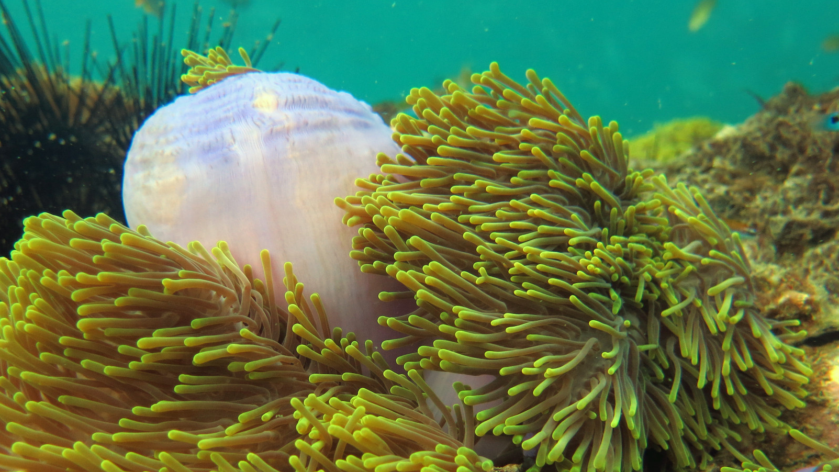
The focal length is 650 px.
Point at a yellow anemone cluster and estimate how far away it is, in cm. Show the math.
Position in the image: (567, 287)
Edges: (395, 127), (739, 437)
Span in the image = sqrt((739 - 395)**2 + (437 - 127)**2) = 463 px
Real span ~ 22.0 cm
Depth = focal length * real span / span in the image = 650 * 22.0 / 463 = 30.9 cm
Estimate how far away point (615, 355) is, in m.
0.28
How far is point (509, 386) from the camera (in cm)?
28.7
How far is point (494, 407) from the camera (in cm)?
28.5
